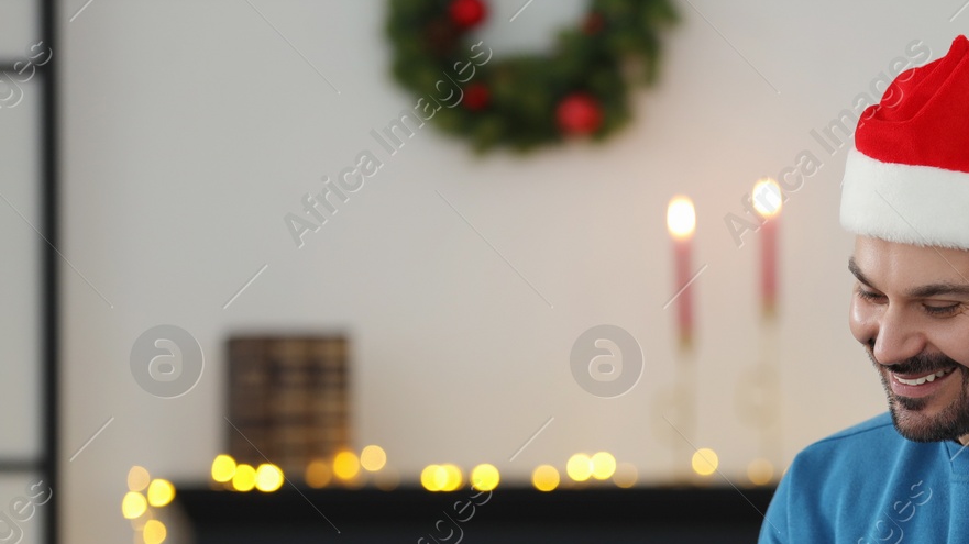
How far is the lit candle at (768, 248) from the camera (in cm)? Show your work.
Endpoints: (766, 178), (766, 318)
True size: about 23.1 cm
Apparent size = 318 - 178 = 140 px
Focal length: about 3650 px
Distance = focal length * true size / apparent size = 3650 * 23.1 / 140 = 602.2 cm
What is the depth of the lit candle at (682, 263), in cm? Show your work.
Endpoints: (680, 195), (680, 349)
True size: about 25.3 cm
Apparent size = 349 - 195 = 154 px
Distance = focal length * true size / apparent size = 3650 * 25.3 / 154 = 599.6 cm
